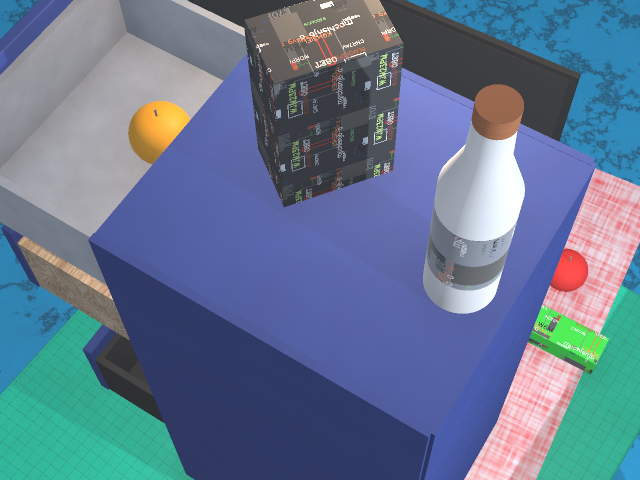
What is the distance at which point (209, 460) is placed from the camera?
125.7cm

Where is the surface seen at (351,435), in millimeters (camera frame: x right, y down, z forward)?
(26, 163, 867)

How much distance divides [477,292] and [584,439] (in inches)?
28.54

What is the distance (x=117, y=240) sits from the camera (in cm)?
85.5

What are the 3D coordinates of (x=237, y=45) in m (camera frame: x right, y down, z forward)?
(-0.081, -0.192, 1.023)

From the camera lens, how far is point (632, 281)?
97.45 inches

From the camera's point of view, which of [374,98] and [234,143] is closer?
[374,98]

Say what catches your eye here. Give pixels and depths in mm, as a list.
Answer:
- bottle [476,207]: 689 mm

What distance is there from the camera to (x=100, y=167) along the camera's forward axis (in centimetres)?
104.0

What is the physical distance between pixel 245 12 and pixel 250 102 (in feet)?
1.687

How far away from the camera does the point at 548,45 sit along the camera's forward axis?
283.9 cm

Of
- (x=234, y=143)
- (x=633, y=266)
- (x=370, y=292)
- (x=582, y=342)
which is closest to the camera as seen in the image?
(x=370, y=292)

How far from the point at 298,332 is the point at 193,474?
63.8cm

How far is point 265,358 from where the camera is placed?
32.93 inches

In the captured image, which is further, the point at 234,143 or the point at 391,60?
the point at 234,143

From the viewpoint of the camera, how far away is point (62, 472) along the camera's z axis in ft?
4.644

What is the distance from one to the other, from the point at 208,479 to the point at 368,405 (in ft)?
2.043

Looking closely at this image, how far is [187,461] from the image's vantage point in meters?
1.337
